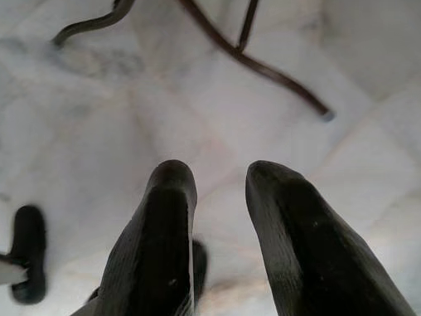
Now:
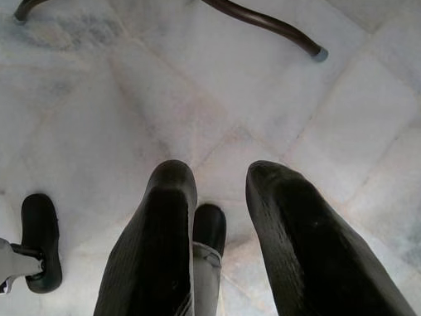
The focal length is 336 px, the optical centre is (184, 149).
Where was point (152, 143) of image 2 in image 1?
hidden
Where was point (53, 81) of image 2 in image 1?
[75, 103]
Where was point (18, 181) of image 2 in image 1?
[24, 191]
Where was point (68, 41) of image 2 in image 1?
[96, 70]
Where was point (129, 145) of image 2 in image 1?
[134, 173]
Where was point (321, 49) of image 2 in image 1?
[328, 110]
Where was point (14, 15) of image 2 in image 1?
[53, 40]
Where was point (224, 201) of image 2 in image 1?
[215, 241]
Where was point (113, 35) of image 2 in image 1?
[138, 70]
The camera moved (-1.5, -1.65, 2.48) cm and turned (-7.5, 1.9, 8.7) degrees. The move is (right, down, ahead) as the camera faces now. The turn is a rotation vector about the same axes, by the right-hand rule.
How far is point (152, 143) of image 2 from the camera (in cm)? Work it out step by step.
In image 1: hidden, so can't triangulate
Depth ≈ 67.7 cm
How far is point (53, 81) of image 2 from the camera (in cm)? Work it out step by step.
In image 1: (75, 103)
Lens distortion: small
Without the rotation = (75, 103) rotated by (7.5, -1.9, -8.7) degrees = (50, 75)
Shift in y = 75 - 81 = -6 px, too small to triangulate
Depth ≈ 71.3 cm
